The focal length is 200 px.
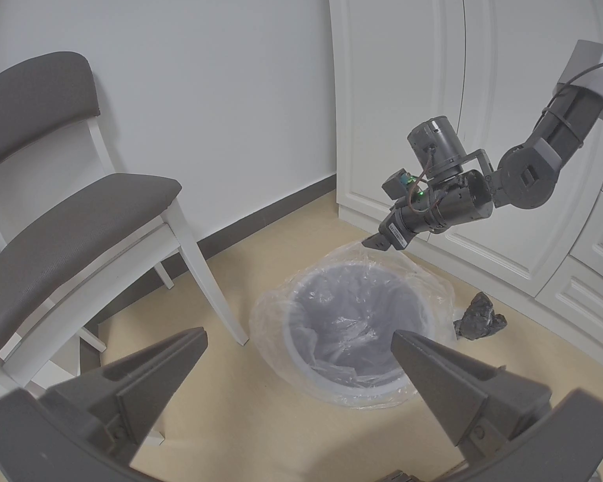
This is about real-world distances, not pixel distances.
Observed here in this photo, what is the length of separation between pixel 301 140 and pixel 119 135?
2.266 ft

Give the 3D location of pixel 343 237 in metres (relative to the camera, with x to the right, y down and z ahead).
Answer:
(0.171, -0.012, 0.812)

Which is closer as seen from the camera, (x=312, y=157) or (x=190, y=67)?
(x=190, y=67)

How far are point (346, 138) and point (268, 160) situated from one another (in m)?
0.317

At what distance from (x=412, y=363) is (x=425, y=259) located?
718 millimetres

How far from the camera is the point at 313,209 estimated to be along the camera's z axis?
1000 mm

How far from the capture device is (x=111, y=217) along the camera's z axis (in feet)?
0.562

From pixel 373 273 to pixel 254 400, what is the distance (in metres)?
0.380

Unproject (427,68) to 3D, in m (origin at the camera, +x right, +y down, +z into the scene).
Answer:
(0.316, -0.425, 0.351)

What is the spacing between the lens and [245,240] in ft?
2.782

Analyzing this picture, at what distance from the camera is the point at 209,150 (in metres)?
0.594

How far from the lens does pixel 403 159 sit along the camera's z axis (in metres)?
0.543

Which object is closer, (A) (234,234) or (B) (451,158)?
(B) (451,158)

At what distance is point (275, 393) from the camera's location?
392mm

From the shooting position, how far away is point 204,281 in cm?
33.0

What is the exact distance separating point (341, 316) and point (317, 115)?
2.804ft

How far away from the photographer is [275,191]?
869 mm

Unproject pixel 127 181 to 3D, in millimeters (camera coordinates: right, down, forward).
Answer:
(-299, -100, 270)

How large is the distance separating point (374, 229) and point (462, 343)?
51.3 cm

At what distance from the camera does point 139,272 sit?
22.3 centimetres

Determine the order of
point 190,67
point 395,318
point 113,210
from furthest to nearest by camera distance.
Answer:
point 190,67 > point 395,318 > point 113,210

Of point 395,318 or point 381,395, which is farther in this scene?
point 395,318

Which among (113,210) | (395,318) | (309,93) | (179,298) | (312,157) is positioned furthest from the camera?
(312,157)
